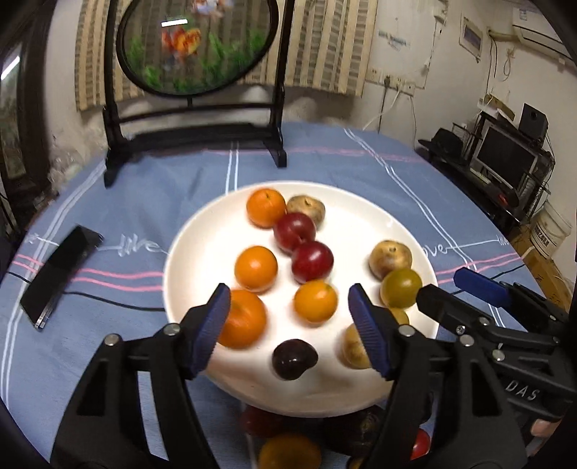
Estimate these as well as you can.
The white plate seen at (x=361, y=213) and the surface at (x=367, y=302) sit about 188 millimeters from each other.
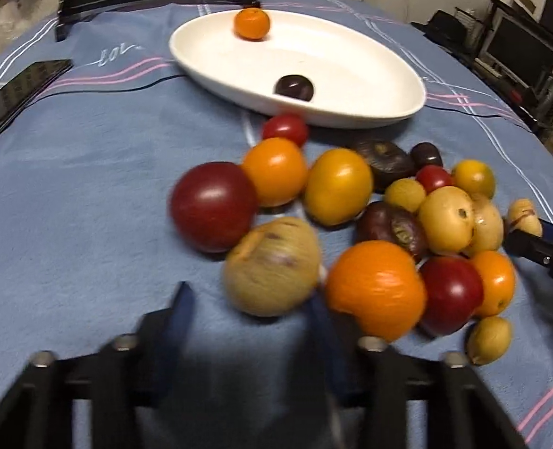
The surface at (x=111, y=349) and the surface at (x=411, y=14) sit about 1640 millimeters from each other.
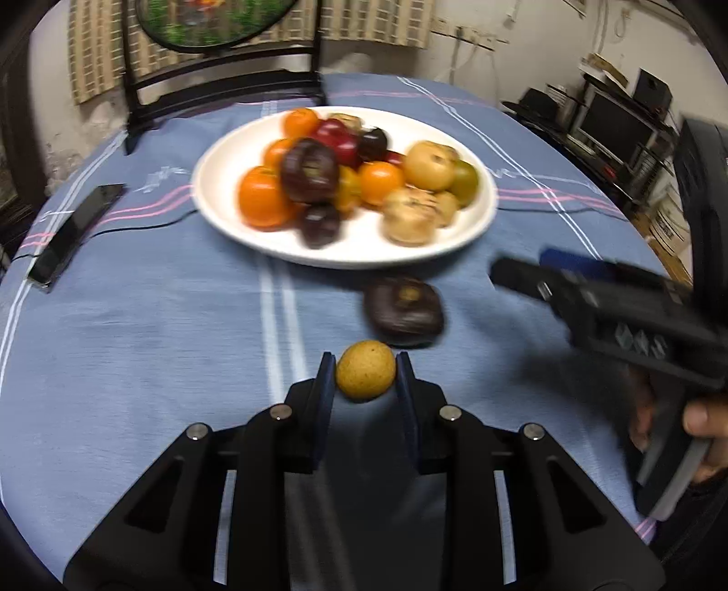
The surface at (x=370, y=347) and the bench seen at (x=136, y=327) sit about 147 millimeters from each other.
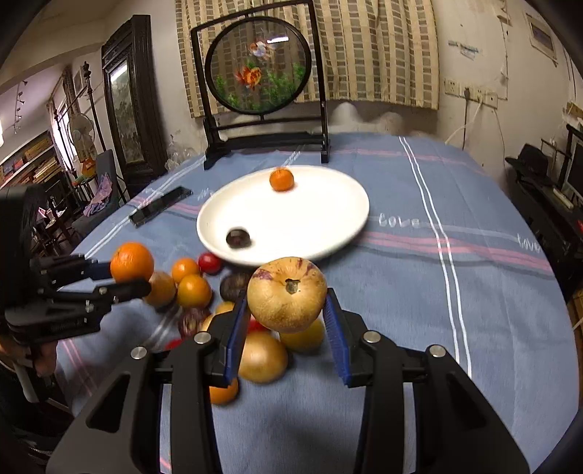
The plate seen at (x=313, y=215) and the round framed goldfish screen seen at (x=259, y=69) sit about 441 millimeters from each other.
